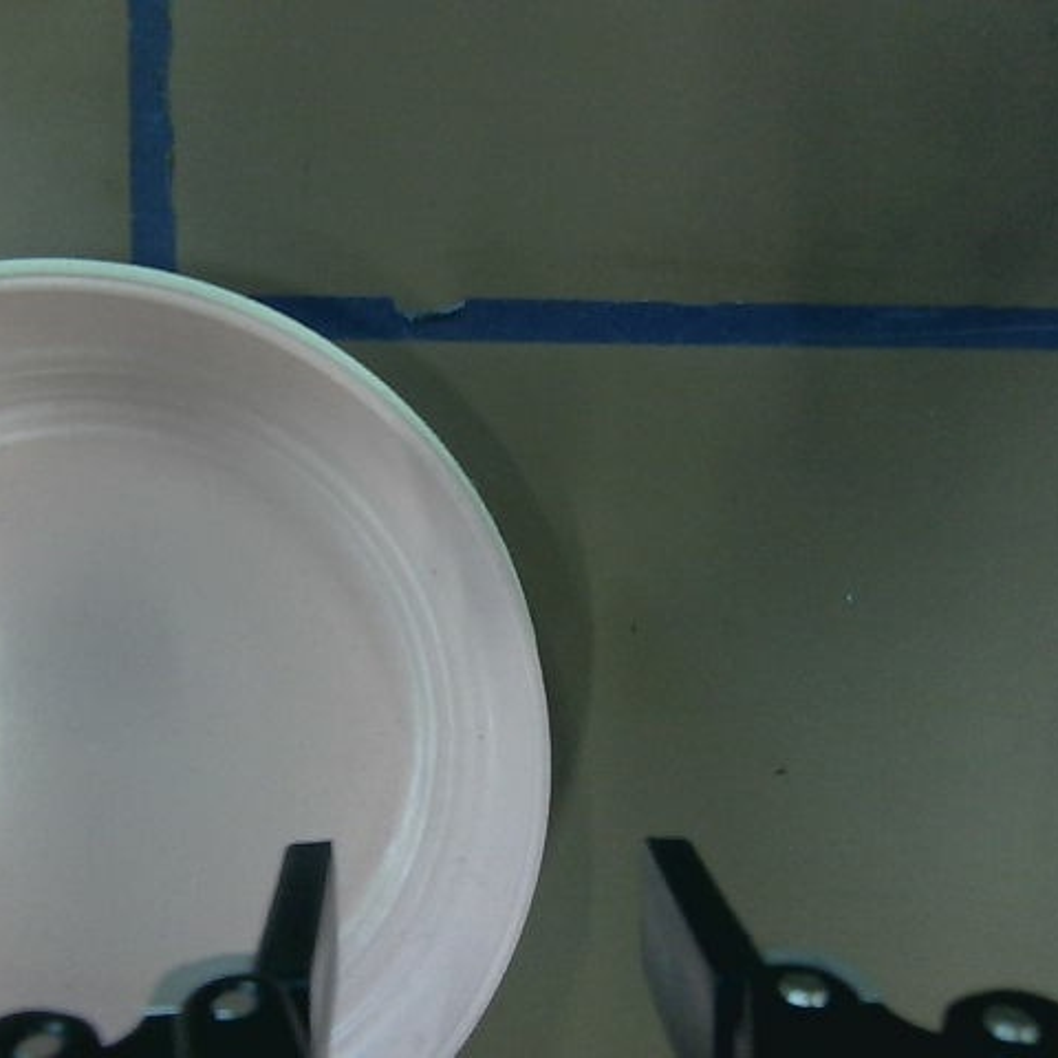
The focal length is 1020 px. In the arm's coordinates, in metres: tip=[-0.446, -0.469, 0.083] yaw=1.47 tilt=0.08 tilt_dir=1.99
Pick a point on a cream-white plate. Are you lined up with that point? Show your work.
Cream-white plate: at (100, 596)
Where the gripper would land: (442, 761)
Error right in the image: about -0.076 m
Error up in the image: about 0.039 m
Image right, in the arm's axes = (cos(yaw), sin(yaw)) = (cos(1.47), sin(1.47)) = (0.101, 0.995)
Image up, in the arm's axes = (-sin(yaw), cos(yaw)) = (-0.995, 0.101)
Move = error right * image right + error up * image up = -0.076 * (0.101, 0.995) + 0.039 * (-0.995, 0.101) = (-0.046, -0.072) m
New position = tip + move = (-0.446, -0.469) + (-0.046, -0.072) = (-0.492, -0.541) m
Distance to move = sqrt((-0.046)^2 + (-0.072)^2) = 0.085 m
Lined up (within 0.02 m)? 0.085 >= 0.02, so no
